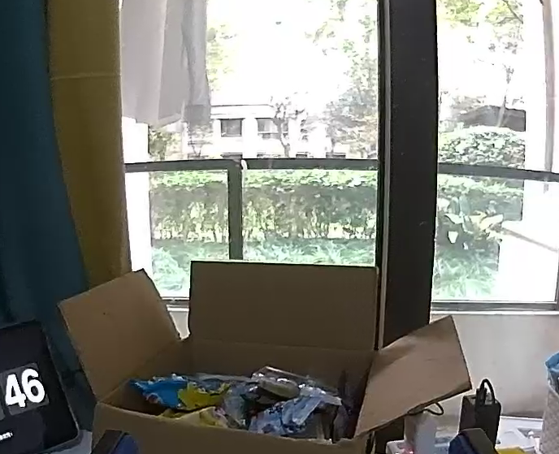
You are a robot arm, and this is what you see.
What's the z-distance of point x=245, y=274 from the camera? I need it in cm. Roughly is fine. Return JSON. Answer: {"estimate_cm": 69}
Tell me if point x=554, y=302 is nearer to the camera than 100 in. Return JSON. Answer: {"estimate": true}
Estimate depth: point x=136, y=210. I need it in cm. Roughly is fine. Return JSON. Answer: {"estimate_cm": 216}
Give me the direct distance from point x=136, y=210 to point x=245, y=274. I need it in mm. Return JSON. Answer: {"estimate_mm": 1595}
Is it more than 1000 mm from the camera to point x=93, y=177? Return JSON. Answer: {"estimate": false}
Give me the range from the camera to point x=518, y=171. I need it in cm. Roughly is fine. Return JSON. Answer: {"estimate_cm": 206}
